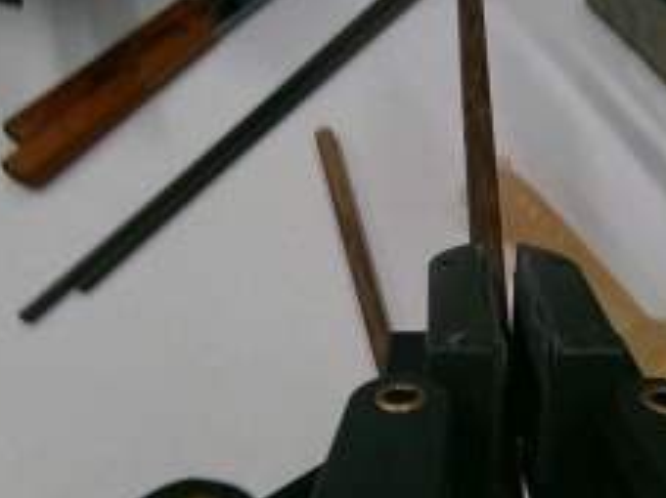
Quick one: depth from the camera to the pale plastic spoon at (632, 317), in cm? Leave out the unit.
16.3
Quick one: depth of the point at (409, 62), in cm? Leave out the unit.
25.6
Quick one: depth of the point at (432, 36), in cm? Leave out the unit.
26.2
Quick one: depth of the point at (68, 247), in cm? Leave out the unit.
23.6
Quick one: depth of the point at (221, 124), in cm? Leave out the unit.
25.7
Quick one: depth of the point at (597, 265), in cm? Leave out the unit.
17.4
